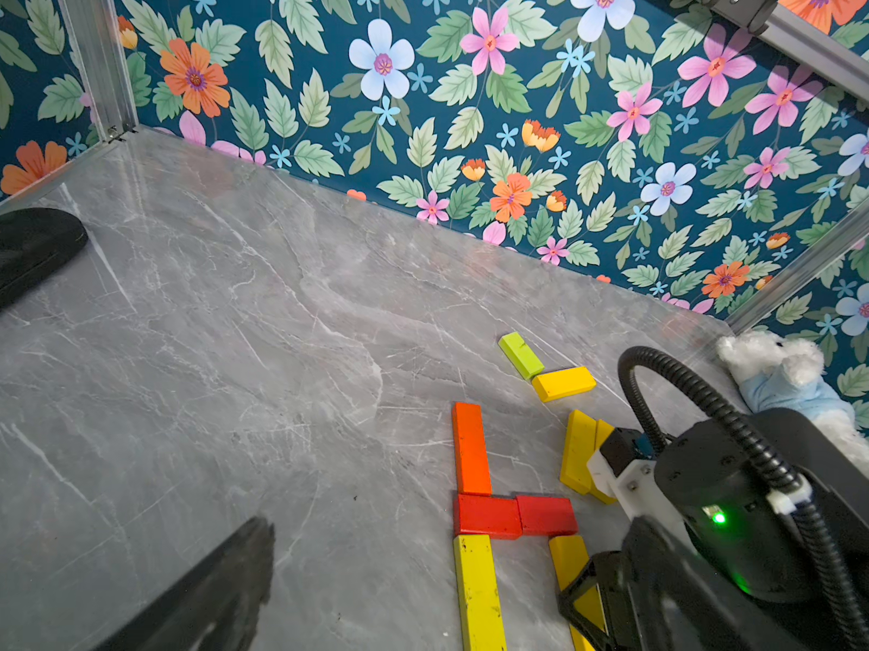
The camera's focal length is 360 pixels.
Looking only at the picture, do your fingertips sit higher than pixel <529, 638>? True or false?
True.
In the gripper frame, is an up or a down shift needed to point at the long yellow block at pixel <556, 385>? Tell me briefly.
It's down in the gripper's frame.
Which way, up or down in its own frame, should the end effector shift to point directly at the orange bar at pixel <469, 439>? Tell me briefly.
It's down in the gripper's frame.
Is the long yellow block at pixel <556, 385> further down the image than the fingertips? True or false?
False.
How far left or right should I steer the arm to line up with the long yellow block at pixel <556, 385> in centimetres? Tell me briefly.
For the long yellow block at pixel <556, 385>: 12.6 cm right.
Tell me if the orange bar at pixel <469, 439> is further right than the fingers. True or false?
True.
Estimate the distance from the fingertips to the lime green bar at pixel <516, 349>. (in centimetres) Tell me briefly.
My estimate: 39.2 cm.
